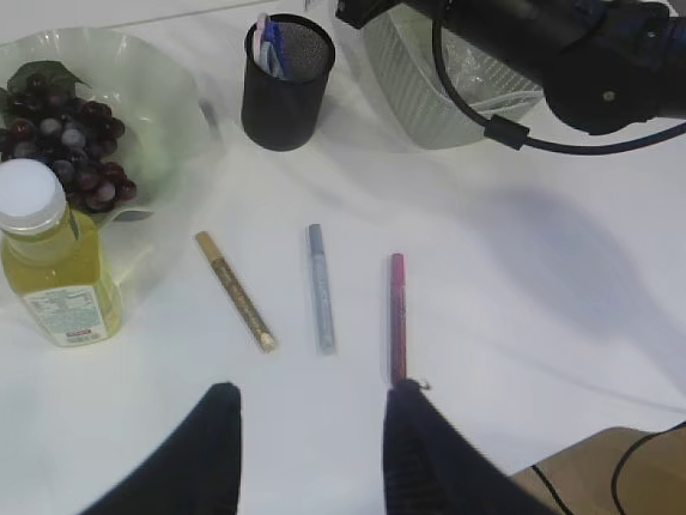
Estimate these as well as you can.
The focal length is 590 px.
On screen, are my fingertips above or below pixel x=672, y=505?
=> Above.
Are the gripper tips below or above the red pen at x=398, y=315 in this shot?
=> Below.
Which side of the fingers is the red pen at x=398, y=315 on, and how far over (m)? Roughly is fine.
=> 0.08 m to the right.
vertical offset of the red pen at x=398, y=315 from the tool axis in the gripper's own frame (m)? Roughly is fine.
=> 0.16 m down.
